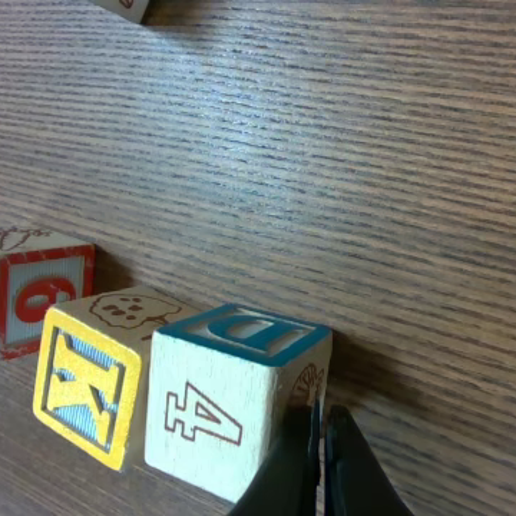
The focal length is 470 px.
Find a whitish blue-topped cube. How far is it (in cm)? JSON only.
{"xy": [241, 357], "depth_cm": 8.5}
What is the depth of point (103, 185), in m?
0.134
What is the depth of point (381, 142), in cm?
10.1
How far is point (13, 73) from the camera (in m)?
0.144
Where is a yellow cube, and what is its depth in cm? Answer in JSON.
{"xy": [98, 331], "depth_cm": 10.1}
